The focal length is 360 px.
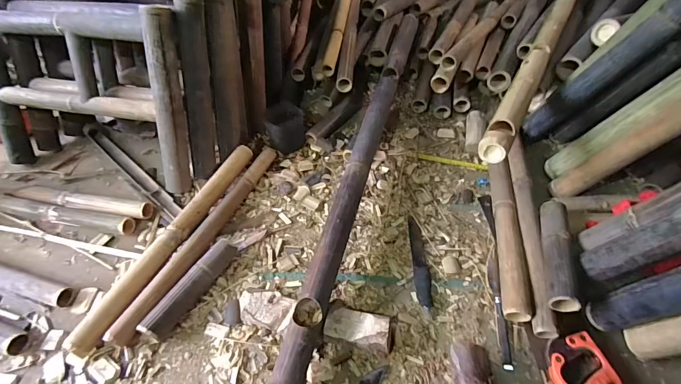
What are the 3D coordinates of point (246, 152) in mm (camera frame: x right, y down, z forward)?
(-289, -120, 1112)

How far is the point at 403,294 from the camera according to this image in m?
0.833

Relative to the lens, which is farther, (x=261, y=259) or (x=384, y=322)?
(x=261, y=259)

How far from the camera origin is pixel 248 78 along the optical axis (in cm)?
115.7

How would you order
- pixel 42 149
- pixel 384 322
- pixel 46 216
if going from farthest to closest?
pixel 42 149 > pixel 46 216 > pixel 384 322

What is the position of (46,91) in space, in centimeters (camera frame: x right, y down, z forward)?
(-93.8, -32.0, 115.2)

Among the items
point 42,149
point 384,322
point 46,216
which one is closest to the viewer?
point 384,322

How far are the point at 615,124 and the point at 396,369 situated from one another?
75.4 centimetres

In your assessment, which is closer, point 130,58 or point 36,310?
point 36,310

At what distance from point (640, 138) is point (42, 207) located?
1.533 metres

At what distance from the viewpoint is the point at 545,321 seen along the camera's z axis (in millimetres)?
718

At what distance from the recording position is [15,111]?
1151 millimetres

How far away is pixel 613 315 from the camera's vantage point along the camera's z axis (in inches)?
27.77

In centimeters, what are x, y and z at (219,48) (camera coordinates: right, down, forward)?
(-33.7, -40.0, 100.9)

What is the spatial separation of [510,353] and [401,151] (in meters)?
0.626

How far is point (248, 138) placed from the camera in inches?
48.02

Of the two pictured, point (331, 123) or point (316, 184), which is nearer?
point (316, 184)

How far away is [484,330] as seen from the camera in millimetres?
769

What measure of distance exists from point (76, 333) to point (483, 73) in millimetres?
1329

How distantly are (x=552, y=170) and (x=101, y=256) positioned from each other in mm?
1245

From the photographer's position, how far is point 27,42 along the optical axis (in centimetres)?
111.4

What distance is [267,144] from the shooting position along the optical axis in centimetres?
121.9

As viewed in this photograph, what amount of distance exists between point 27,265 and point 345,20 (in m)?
1.296
